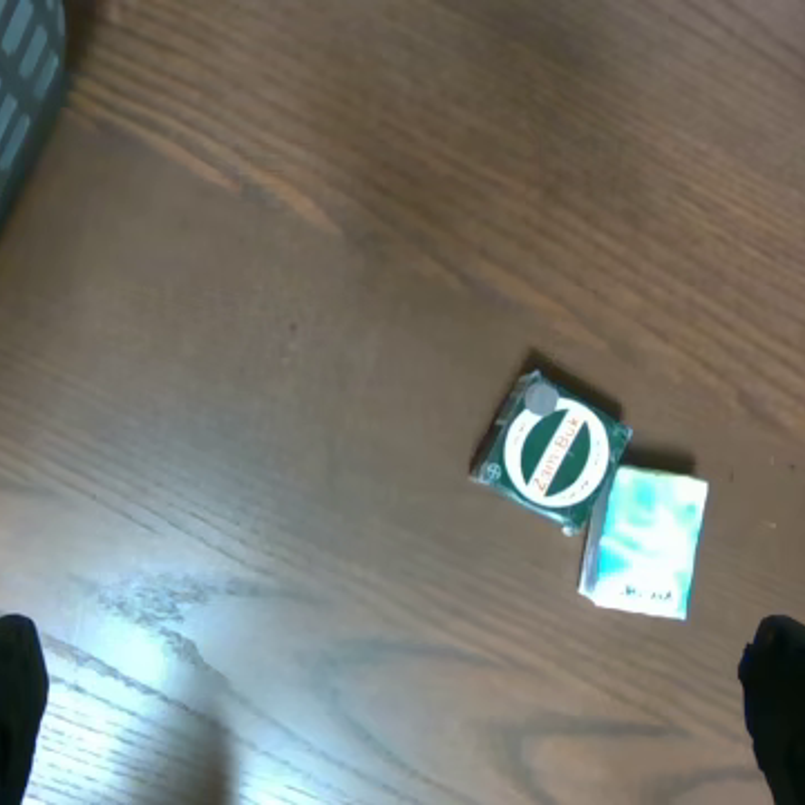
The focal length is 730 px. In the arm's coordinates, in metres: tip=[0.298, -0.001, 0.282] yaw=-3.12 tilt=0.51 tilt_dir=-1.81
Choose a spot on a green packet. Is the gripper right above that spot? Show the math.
Green packet: at (548, 457)
Where the gripper would land: (306, 487)
Offset right in the picture ≈ 0.123 m
Offset up in the picture ≈ 0.017 m
Picture right, in the arm's axes = (cos(yaw), sin(yaw)) = (cos(-3.12), sin(-3.12)) = (-1.000, -0.022)
Picture up, in the arm's axes = (-sin(yaw), cos(yaw)) = (0.022, -1.000)
Move = offset right · picture right + offset up · picture up = 0.123 · (-1.000, -0.022) + 0.017 · (0.022, -1.000) = (-0.123, -0.020) m
Target = tip + move = (0.298, -0.001) + (-0.123, -0.020) = (0.175, -0.021) m
Distance to move = √((-0.123)² + (-0.020)²) = 0.125 m
Lined up (within 0.02 m)? 0.125 ≥ 0.02, so no
